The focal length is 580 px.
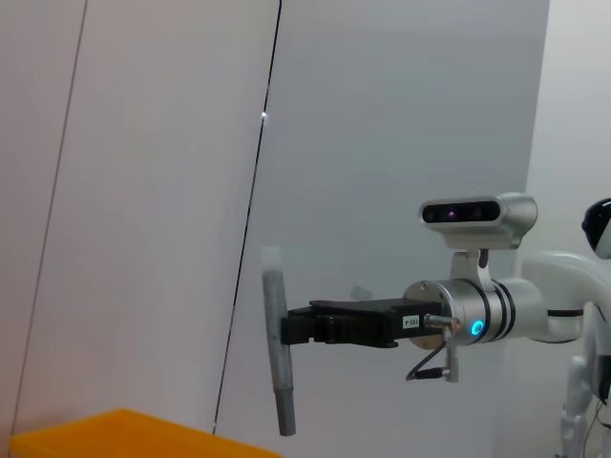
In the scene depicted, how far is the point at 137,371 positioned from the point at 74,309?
0.144 meters

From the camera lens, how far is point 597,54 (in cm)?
246.3

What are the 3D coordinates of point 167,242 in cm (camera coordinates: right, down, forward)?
(-16.1, 1.4, 71.3)

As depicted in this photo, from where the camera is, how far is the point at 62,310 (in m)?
0.562

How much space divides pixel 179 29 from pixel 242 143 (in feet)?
0.712

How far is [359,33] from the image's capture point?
88.4cm

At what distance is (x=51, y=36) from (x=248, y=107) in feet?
1.264

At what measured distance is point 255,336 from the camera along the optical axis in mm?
886

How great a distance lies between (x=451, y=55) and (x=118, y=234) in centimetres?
53.1

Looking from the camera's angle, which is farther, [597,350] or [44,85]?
[597,350]

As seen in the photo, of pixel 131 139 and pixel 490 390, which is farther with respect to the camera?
pixel 490 390

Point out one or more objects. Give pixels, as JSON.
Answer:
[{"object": "knife", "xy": [278, 354]}]

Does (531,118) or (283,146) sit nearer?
(531,118)

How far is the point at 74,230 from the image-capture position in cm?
56.5

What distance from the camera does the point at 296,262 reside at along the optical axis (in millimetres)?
880

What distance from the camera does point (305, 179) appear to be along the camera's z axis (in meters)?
0.889

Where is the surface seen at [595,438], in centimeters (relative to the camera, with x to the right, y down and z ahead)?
(93.0, 65.1, 184.0)

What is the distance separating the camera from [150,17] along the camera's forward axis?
2.082ft
